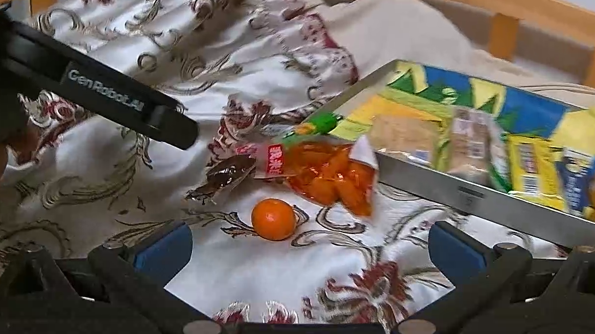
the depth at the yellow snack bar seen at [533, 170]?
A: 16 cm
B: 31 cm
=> B
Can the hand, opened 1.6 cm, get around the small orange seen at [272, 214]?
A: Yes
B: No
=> B
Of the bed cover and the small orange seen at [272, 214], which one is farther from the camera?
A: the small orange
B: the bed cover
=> B
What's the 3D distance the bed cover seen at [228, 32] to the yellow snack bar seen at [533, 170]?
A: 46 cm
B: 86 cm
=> A
